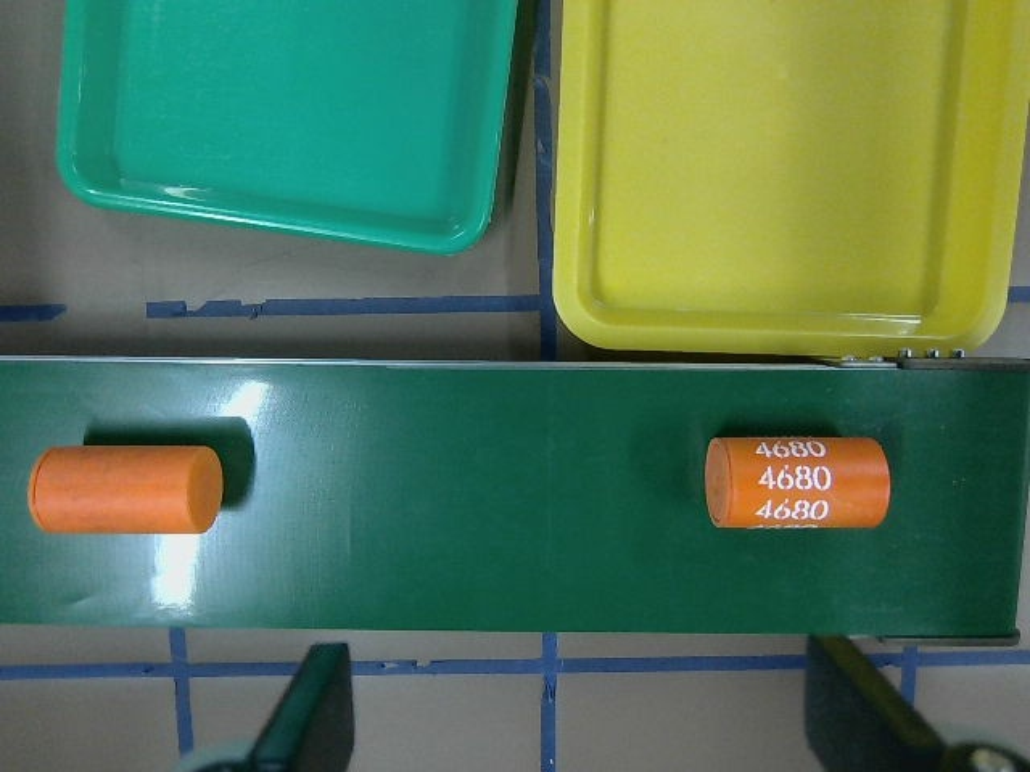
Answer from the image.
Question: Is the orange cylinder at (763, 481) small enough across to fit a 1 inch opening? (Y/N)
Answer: N

